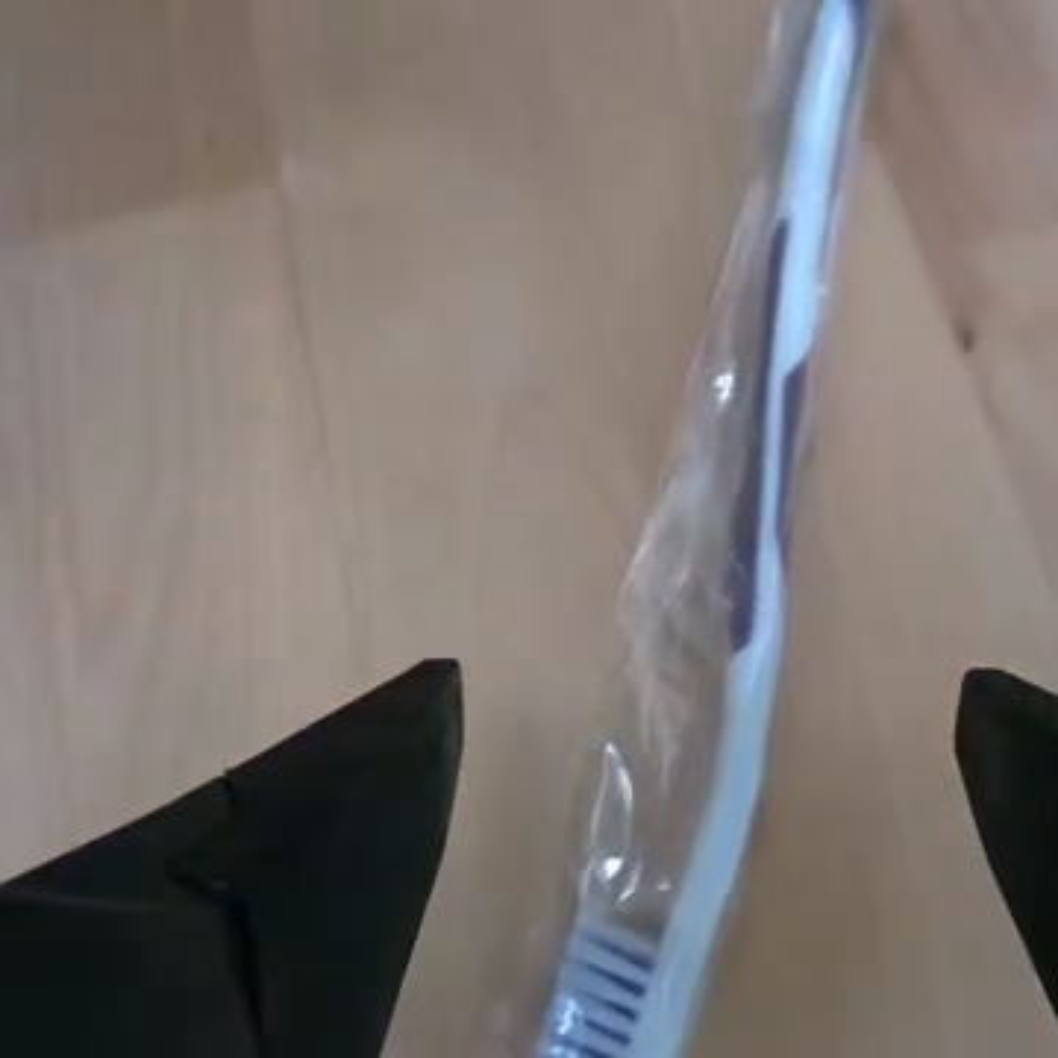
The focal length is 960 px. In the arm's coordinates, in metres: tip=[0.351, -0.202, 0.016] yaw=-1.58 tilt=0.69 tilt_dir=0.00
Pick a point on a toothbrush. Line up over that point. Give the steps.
Toothbrush: pixel (627, 997)
Where the gripper would land: (696, 733)
Gap right in the picture ~ -0.010 m
Gap up in the picture ~ -0.033 m
Picture right, in the arm's axes = (cos(yaw), sin(yaw)) = (cos(-1.58), sin(-1.58)) = (-0.009, -1.000)
Picture up, in the arm's axes = (-sin(yaw), cos(yaw)) = (1.000, -0.009)
Move = gap right * picture right + gap up * picture up = -0.010 * (-0.009, -1.000) + (-0.033) * (1.000, -0.009) = (-0.033, 0.010) m
New position = tip + move = (0.351, -0.202) + (-0.033, 0.010) = (0.318, -0.192) m
Length of the move = sqrt((-0.033)**2 + 0.010**2) = 0.034 m
Lined up to begin with (within 0.02 m)? 0.034 >= 0.02, so no
